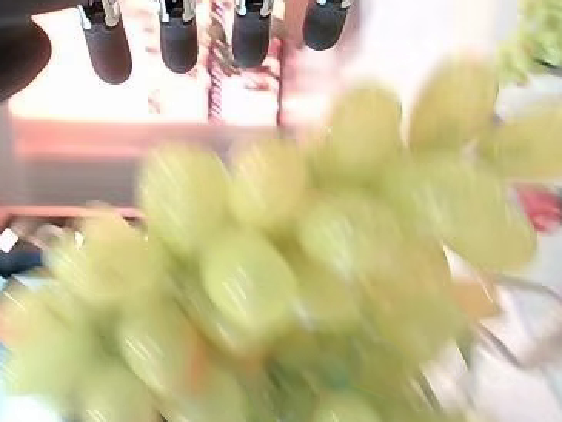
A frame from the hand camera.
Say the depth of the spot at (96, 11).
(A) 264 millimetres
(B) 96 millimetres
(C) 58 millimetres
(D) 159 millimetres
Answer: (D) 159 millimetres
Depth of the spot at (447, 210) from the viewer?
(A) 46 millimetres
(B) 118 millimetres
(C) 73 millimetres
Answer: (B) 118 millimetres
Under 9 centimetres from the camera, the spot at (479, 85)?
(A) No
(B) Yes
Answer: (A) No
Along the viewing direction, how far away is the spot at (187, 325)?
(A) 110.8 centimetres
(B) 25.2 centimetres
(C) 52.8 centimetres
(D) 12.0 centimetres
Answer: (D) 12.0 centimetres
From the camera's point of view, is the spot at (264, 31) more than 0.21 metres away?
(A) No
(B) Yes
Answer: (A) No
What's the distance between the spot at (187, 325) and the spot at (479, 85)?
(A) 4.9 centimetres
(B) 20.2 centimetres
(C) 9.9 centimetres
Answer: (C) 9.9 centimetres
